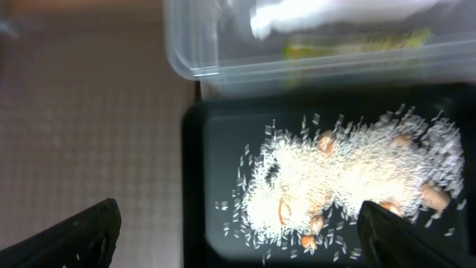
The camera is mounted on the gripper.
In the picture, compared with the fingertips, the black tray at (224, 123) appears higher.
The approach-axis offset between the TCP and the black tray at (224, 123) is 7 inches.
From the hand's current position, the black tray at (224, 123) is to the left.
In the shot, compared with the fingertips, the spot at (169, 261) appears lower.
